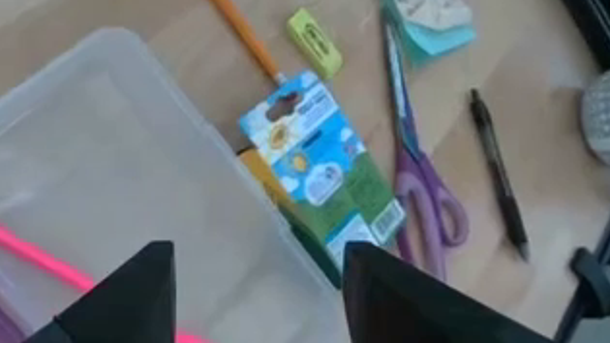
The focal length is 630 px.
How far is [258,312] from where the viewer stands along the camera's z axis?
35.8 cm

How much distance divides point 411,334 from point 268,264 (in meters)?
0.290

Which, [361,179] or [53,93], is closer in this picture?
[53,93]

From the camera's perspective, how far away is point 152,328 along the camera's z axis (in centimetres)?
8.0

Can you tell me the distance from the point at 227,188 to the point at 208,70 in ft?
0.258

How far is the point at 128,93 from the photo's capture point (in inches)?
12.78

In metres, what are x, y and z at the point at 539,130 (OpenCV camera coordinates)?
(0.199, -0.036, 0.579)

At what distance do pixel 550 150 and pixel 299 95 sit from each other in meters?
0.300

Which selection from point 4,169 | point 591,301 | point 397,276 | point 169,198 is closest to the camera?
point 397,276

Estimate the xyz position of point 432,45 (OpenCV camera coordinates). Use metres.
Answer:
(0.094, -0.095, 0.490)

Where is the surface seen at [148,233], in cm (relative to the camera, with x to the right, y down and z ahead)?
(-8.3, 3.3, 32.4)

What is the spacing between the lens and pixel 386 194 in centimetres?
40.4

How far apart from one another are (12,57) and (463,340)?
0.942ft

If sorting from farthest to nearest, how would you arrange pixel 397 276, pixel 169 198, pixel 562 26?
1. pixel 562 26
2. pixel 169 198
3. pixel 397 276

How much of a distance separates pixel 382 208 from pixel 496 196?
0.527ft

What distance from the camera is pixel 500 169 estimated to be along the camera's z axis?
524mm

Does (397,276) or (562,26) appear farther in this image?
(562,26)

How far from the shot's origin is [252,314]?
0.355m

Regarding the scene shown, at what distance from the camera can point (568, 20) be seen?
0.652m

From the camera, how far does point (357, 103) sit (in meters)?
0.446

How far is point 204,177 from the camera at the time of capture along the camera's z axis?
34.0 cm

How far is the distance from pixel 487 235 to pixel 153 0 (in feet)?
1.010

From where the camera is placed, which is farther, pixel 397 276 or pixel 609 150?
pixel 609 150
